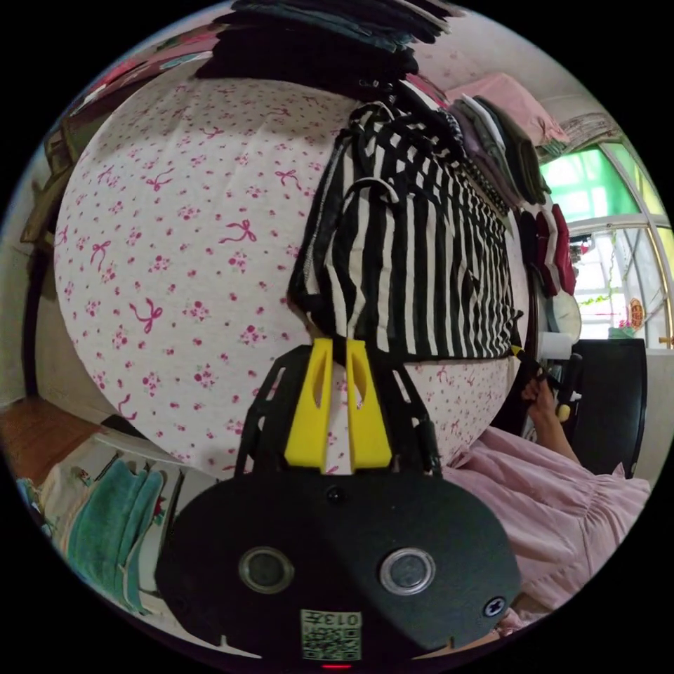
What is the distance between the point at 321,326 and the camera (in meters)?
0.20

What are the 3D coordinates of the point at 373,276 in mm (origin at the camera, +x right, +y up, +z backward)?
(40, 78, -223)

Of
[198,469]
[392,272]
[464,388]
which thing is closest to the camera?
[198,469]

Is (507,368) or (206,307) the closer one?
(206,307)

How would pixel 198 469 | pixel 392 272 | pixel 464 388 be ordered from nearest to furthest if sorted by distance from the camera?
1. pixel 198 469
2. pixel 392 272
3. pixel 464 388

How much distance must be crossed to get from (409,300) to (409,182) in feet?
0.70

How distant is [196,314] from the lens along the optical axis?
0.15 metres

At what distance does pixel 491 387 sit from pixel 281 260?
20.75 inches

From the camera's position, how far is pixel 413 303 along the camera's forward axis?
0.833 feet

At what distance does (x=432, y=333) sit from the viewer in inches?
10.79

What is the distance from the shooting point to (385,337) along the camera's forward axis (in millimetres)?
231

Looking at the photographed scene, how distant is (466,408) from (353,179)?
448 millimetres

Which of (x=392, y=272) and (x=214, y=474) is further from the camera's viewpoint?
(x=392, y=272)

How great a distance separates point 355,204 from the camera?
7.97 inches

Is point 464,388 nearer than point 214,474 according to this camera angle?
No

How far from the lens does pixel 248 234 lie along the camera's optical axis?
0.17 metres

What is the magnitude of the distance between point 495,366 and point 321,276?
46.9 cm

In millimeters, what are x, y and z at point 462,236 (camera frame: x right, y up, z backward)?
(255, 223, -331)

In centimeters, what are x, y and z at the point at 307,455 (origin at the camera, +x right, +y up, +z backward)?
(-1.1, -3.9, -6.3)

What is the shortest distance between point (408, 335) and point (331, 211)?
0.18 metres

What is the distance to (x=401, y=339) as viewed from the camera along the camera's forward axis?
0.24 m

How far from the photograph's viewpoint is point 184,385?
5.91 inches

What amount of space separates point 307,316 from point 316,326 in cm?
1.4
